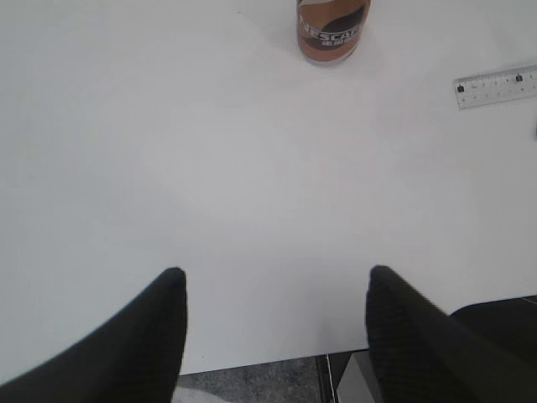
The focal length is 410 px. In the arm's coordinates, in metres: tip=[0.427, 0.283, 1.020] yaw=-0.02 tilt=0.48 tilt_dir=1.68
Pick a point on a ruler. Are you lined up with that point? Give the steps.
Ruler: at (517, 83)
Spot straight below the gripper: (291, 254)
Gap right in the image: about 0.204 m
Gap up in the image: about 0.155 m
Image right, in the arm's axes = (cos(yaw), sin(yaw)) = (cos(-0.02), sin(-0.02)) = (1.000, -0.020)
Image up, in the arm's axes = (-sin(yaw), cos(yaw)) = (0.020, 1.000)
Move = gap right * image right + gap up * image up = 0.204 * (1.000, -0.020) + 0.155 * (0.020, 1.000) = (0.207, 0.151) m
Target = tip + move = (0.427, 0.283) + (0.207, 0.151) = (0.634, 0.434) m
Length of the move = sqrt(0.207^2 + 0.151^2) = 0.256 m
Lined up (within 0.02 m)? 0.256 >= 0.02, so no
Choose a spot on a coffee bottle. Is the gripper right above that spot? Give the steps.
Coffee bottle: at (331, 24)
Spot straight below the gripper: (291, 254)
Gap right in the image: about 0.031 m
Gap up in the image: about 0.176 m
Image right, in the arm's axes = (cos(yaw), sin(yaw)) = (cos(-0.02), sin(-0.02)) = (1.000, -0.020)
Image up, in the arm's axes = (-sin(yaw), cos(yaw)) = (0.020, 1.000)
Move = gap right * image right + gap up * image up = 0.031 * (1.000, -0.020) + 0.176 * (0.020, 1.000) = (0.035, 0.175) m
Target = tip + move = (0.427, 0.283) + (0.035, 0.175) = (0.462, 0.458) m
Length of the move = sqrt(0.035^2 + 0.175^2) = 0.178 m
Lined up (within 0.02 m)? 0.178 >= 0.02, so no
